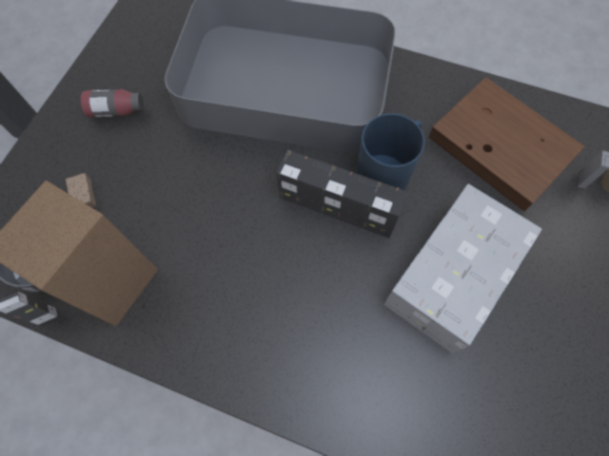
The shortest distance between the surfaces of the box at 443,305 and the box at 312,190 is 5.1 cm.
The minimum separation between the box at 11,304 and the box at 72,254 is 2.7 cm.
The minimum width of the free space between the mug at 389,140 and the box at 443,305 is 7.6 cm.
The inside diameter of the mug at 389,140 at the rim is 8.5 cm.
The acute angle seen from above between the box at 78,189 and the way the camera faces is 19 deg.
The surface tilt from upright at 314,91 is 90 deg.
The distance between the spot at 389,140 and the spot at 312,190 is 16.0 cm.
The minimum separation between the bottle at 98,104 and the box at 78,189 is 11.4 cm.
